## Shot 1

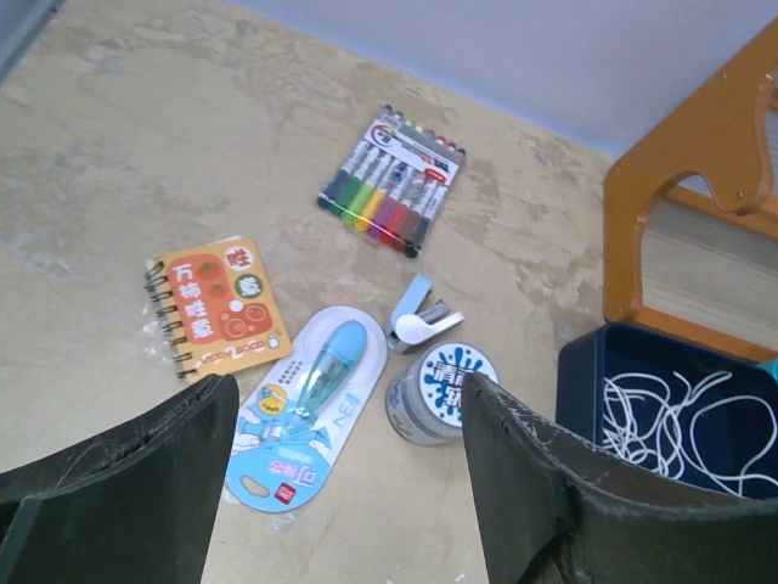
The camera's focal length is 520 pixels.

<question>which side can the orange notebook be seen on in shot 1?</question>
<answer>left</answer>
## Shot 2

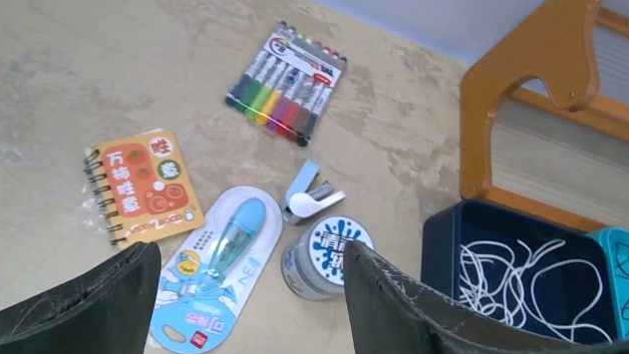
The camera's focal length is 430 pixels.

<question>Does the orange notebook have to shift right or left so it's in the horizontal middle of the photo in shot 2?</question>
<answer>right</answer>
